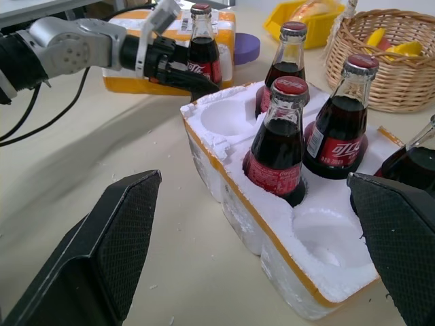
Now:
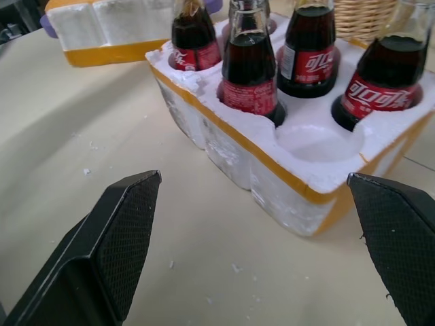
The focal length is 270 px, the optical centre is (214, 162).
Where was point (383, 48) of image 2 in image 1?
[410, 161]
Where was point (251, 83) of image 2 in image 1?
[278, 167]
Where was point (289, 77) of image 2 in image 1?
[314, 156]
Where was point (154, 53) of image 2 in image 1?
[189, 108]
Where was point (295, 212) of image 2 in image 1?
[301, 300]
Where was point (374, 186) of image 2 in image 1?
on the gripper
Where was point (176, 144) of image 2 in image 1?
[194, 191]
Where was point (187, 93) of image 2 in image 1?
[215, 159]
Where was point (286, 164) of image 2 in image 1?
[300, 261]
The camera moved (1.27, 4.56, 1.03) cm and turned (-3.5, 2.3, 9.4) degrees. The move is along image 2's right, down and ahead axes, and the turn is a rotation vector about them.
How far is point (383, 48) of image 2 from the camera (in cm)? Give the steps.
In image 1: (410, 161)
Lens distortion: small
Without the rotation = (410, 161) rotated by (3.5, -2.3, -9.4) degrees = (391, 114)
Disparity in y = 114 - 48 = 66 px
Pixels from centre = 114 - 162 = -48 px
Depth = (focal length * move down - pixels from centre * move ahead) / disparity = (270 * 4.56 - (-48) * 1.03) / 66 = (1231.2 - (-49.44)) / 66 = 1280.64 / 66 = 19.4 cm
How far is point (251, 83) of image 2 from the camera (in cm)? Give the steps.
In image 1: (278, 167)
Lens distortion: small
Without the rotation = (278, 167) rotated by (3.5, -2.3, -9.4) degrees = (265, 141)
Disparity in y = 141 - 83 = 58 px
Pixels from centre = 141 - 162 = -21 px
Depth = (focal length * move down - pixels from centre * move ahead) / disparity = (270 * 4.56 - (-21) * 1.03) / 58 = (1231.2 - (-21.63)) / 58 = 1252.83 / 58 = 21.6 cm
